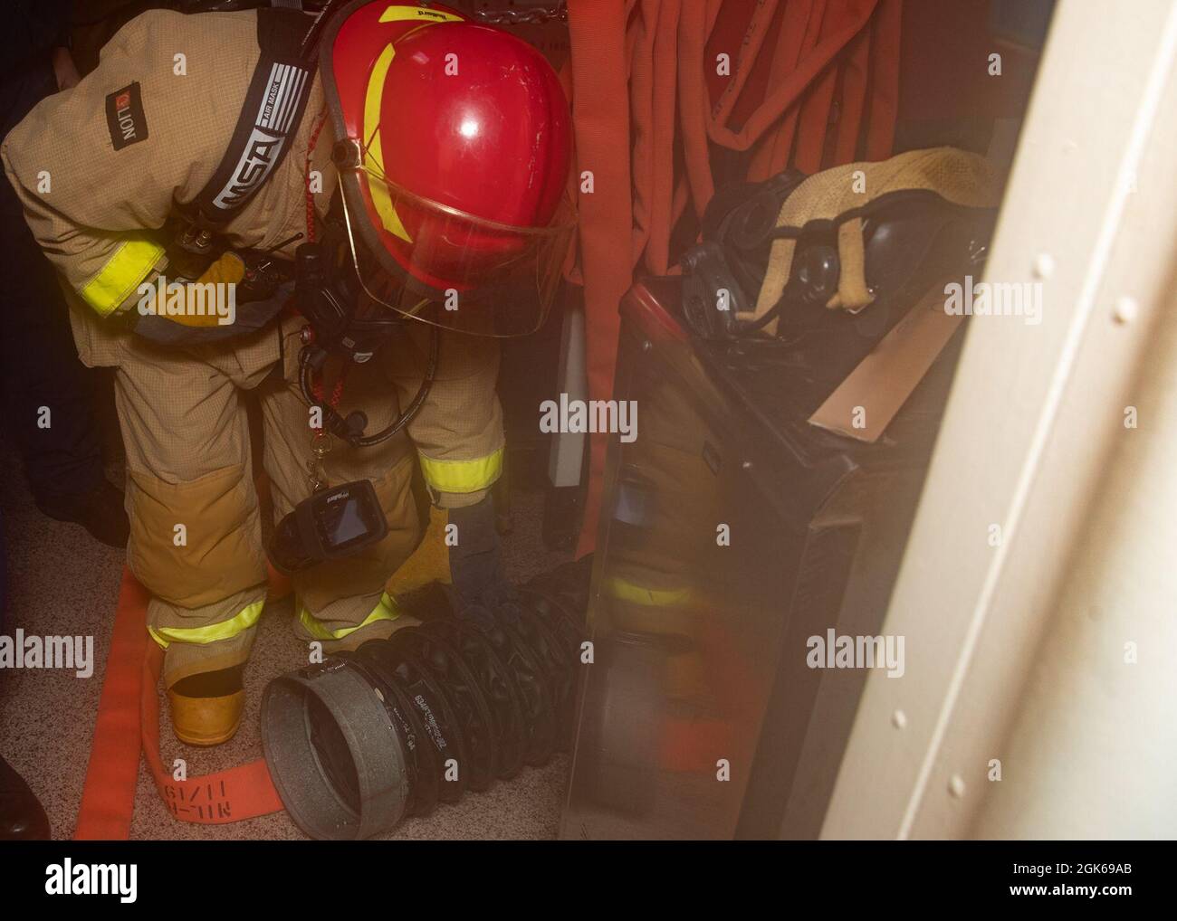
Guess how far the yellow firefighting glove seen at (x=199, y=295) is from the lens. Roughly is fine.

approx. 1.9m

Give me the depth of the helmet face shield seen at (x=463, y=254). Roughly is fine.

approx. 1.8m

